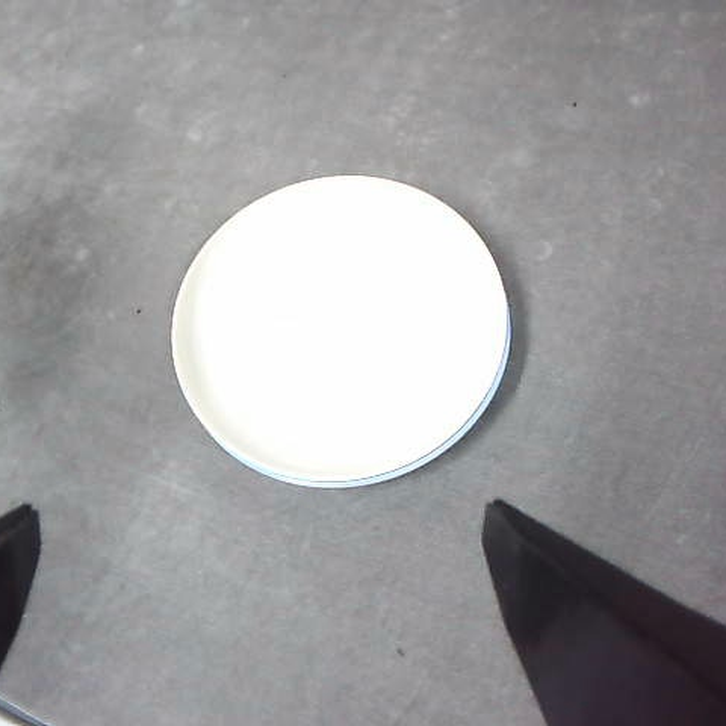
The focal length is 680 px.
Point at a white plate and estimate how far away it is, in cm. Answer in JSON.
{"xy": [342, 325], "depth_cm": 44.5}
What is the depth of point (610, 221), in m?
0.436
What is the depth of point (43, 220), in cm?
55.8
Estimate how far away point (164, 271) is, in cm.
50.2
